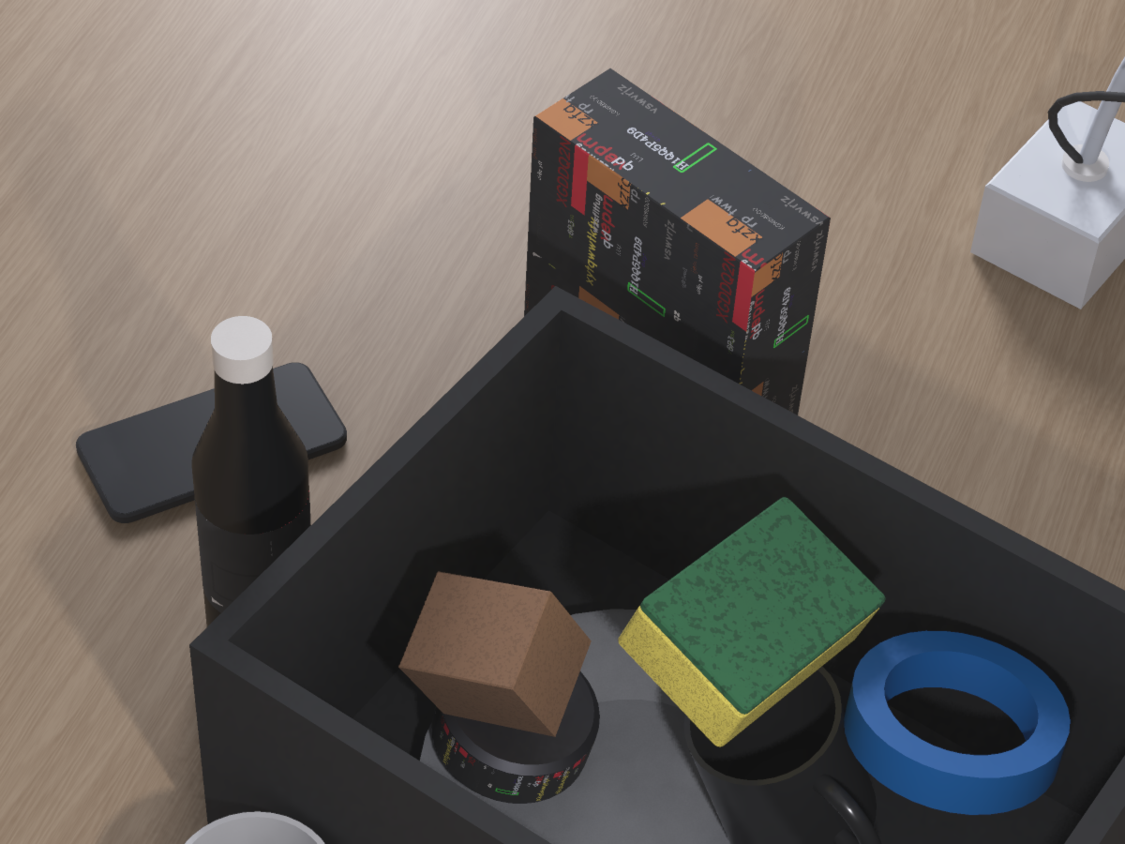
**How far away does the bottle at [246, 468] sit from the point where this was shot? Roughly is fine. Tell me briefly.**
1.3 metres from the camera.

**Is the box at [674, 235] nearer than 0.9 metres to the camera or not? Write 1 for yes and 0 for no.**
0

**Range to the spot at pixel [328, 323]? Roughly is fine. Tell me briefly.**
Roughly 1.6 metres from the viewpoint.

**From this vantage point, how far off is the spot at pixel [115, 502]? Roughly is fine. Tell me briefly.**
About 1.5 metres from the camera.

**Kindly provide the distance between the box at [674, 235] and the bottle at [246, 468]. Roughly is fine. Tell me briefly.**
Just about 0.3 metres.

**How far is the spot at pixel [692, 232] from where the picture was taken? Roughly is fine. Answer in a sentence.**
I'd estimate 1.4 metres.

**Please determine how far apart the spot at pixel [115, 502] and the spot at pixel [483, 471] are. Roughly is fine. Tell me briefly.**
Close to 0.2 metres.

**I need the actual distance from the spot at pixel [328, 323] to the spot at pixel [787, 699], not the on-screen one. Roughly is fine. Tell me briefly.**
0.4 metres or so.

